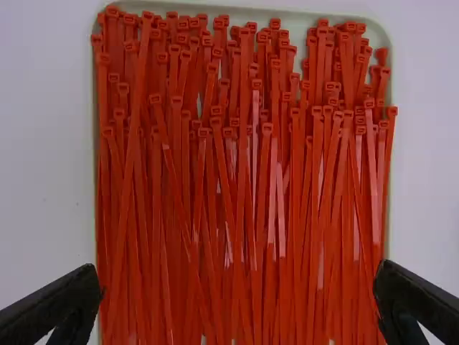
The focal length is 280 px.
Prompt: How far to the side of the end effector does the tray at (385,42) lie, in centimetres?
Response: 13.9 cm right.

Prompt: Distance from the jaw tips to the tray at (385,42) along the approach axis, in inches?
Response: 8.5 in.

